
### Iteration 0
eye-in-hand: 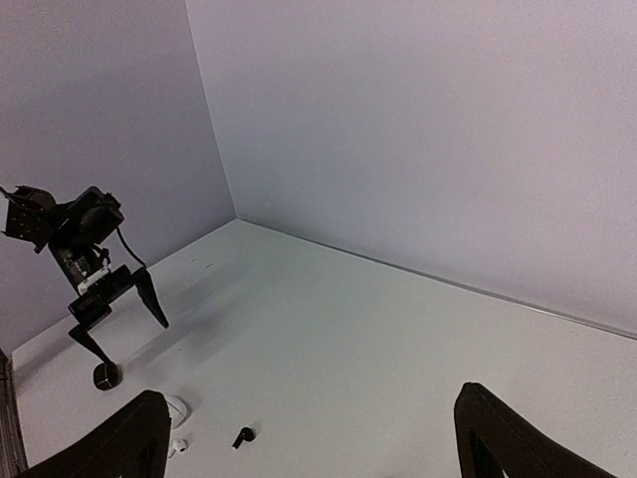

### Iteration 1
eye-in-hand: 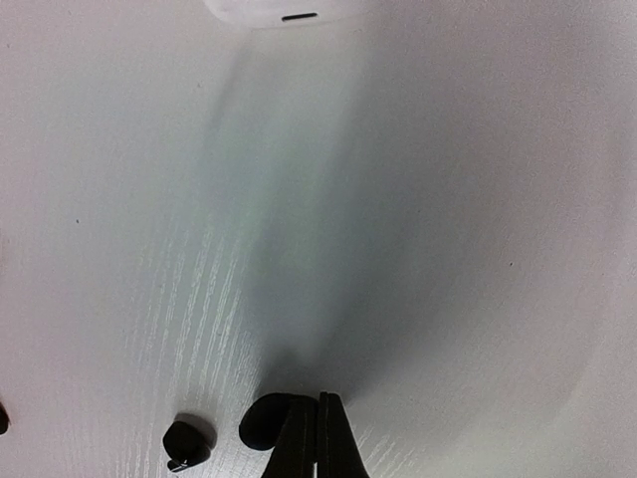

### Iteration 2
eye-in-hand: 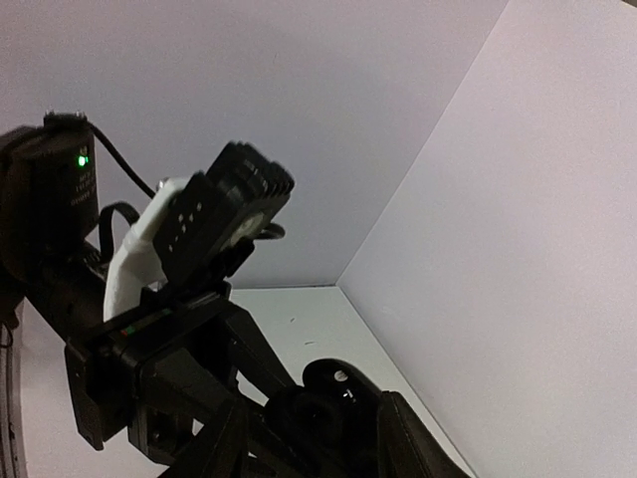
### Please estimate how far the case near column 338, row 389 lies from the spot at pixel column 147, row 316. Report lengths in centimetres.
8.7 cm.

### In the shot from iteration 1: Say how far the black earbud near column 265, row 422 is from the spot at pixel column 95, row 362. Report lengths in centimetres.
7.4 cm.

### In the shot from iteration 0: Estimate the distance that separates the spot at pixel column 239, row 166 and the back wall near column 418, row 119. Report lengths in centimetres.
51.6 cm.

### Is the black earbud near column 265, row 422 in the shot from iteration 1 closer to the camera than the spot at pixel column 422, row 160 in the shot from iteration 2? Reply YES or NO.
YES.

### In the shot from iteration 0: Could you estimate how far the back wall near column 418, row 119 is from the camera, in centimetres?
48.5 cm.

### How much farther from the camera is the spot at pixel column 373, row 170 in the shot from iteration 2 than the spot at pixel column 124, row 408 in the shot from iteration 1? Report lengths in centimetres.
58.2 cm.

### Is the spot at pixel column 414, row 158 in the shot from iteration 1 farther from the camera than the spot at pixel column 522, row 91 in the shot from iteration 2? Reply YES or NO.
NO.

